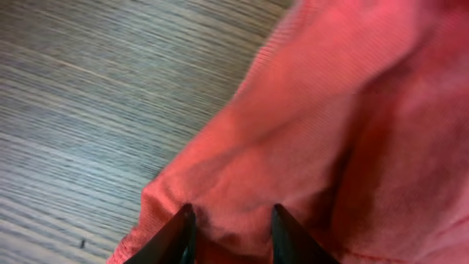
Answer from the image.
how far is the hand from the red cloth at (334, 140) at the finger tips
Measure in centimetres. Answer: 5.0 centimeters
